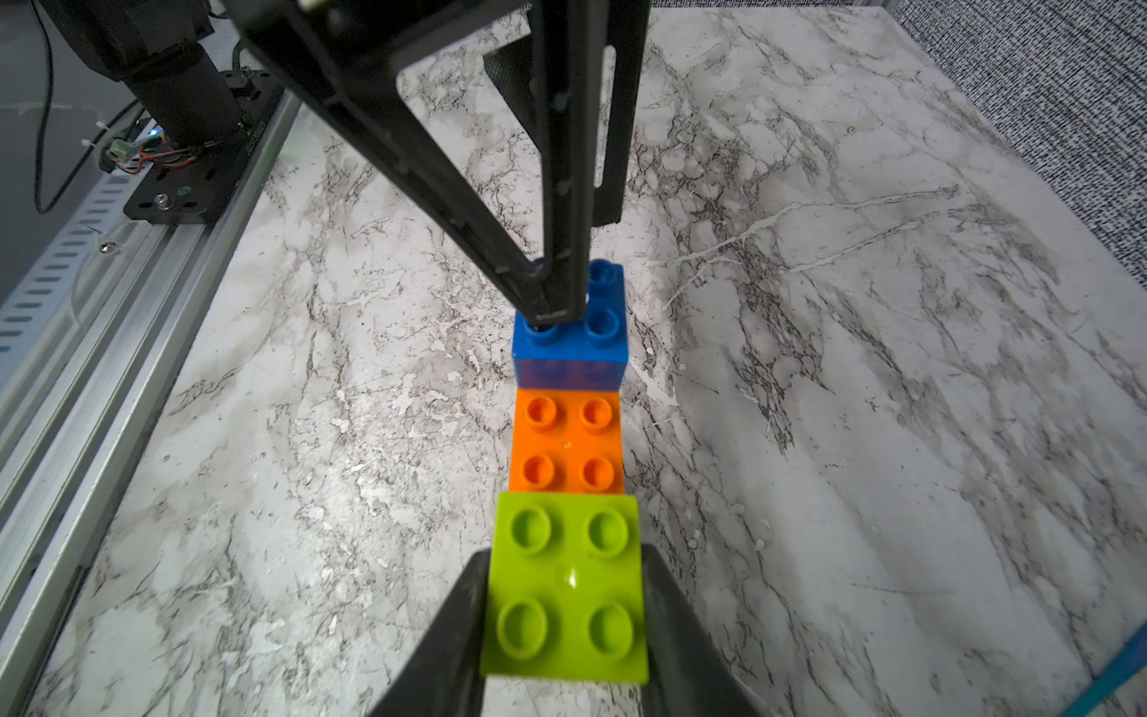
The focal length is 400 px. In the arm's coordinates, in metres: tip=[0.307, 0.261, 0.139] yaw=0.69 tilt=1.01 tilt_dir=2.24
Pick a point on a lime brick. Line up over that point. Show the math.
Lime brick: at (565, 596)
Where the gripper would land: (562, 576)
Offset right in the picture ≈ 0.000 m
Offset up in the picture ≈ -0.004 m
Picture right, in the arm's axes = (cos(yaw), sin(yaw)) = (cos(0.69), sin(0.69)) = (0.771, 0.637)
Picture up, in the arm's axes = (-sin(yaw), cos(yaw)) = (-0.637, 0.771)
Move = offset right × picture right + offset up × picture up = 0.000 × (0.771, 0.637) + (-0.004) × (-0.637, 0.771) = (0.003, -0.003) m
Goal = tip + move = (0.307, 0.261) + (0.003, -0.003) = (0.310, 0.258) m
Distance to move = √(0.003² + (-0.003)²) = 0.004 m
Lined up before the move (within 0.02 m)? 0.004 < 0.02, so yes
